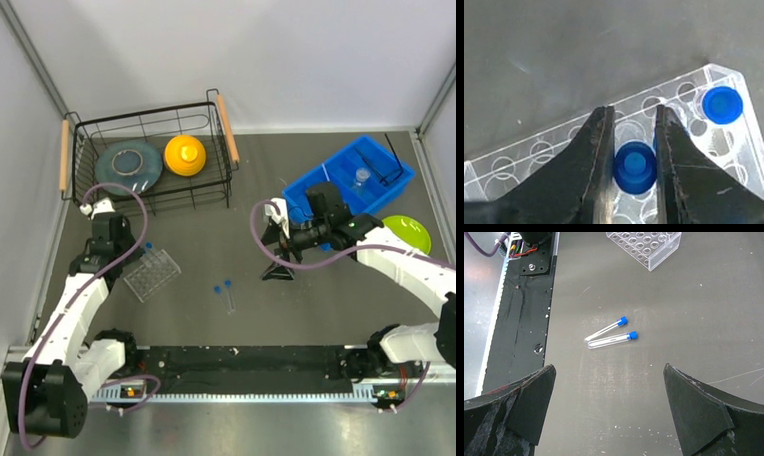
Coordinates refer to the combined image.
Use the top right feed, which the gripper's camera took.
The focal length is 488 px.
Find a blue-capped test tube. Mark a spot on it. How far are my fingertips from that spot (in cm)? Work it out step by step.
Where the fingertips would meet: at (635, 120), depth ≈ 14.9 cm
Blue-capped test tube: at (632, 167), depth ≈ 14.4 cm
Ahead = object depth − fingertip depth = 14.4 − 14.9 = -0.5 cm
Right of the fingertips ≈ -0.1 cm
Down from the fingertips ≈ 1.3 cm
Distance = √(ahead² + right² + down²) = √((-0.5)² + (-0.1)² + 1.3²) = 1.4 cm
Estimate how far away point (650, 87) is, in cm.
24.2
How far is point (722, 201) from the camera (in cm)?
7.9
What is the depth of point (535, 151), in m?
0.232
